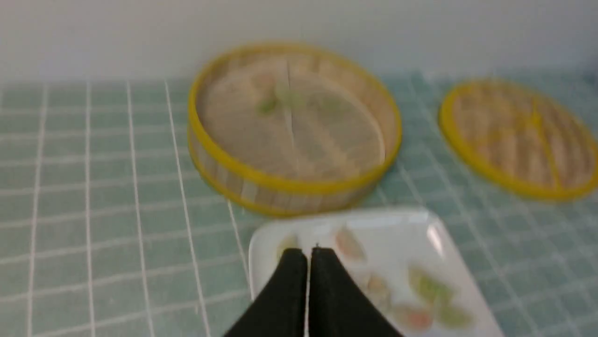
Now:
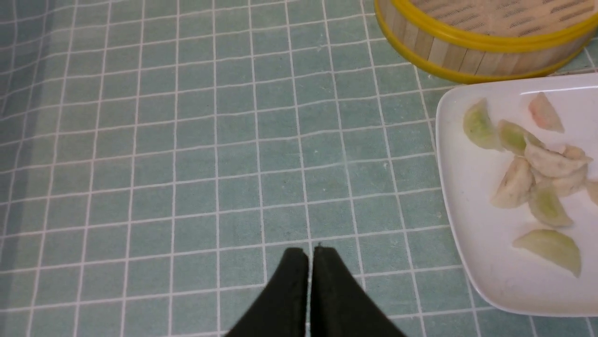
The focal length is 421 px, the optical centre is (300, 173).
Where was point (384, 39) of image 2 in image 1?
[197, 175]
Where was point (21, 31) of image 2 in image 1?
out of view
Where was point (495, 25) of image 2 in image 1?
[300, 163]
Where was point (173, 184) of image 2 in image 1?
out of view
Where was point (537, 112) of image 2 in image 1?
[343, 245]
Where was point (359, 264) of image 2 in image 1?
out of view
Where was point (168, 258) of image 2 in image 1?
out of view
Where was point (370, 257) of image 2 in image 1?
out of view
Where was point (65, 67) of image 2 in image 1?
out of view
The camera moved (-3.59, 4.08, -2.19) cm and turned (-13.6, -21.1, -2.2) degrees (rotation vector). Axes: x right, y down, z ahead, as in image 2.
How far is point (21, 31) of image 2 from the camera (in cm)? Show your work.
Same point in image 1: out of view, so can't triangulate
Estimated depth ≈ 56.8 cm
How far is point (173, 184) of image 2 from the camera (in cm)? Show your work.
Same point in image 1: out of view, so can't triangulate
Estimated depth ≈ 46.3 cm
